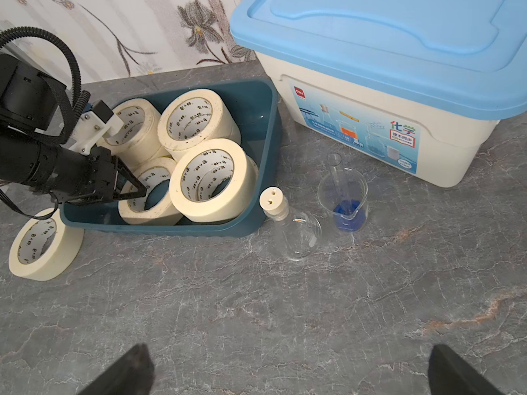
(1) Given the gripper's current pointing direction, how far ahead of the fingertips is the storage box near (404, 52)? Use a full sentence.
Solution: The approach depth from the fingertips to the storage box near (404, 52) is about 21.0 centimetres.
(2) My fingers vs the storage box near (404, 52): how far apart, left to right? Use a full sentence.
Solution: The left/right gap between the gripper fingers and the storage box near (404, 52) measures 9.9 centimetres right.
(3) in the cam frame, jaws up or down toward the storage box near (404, 52)
Use a full sentence.
Solution: Seen from the hand camera, aiming at the storage box near (404, 52) calls for a shift up.
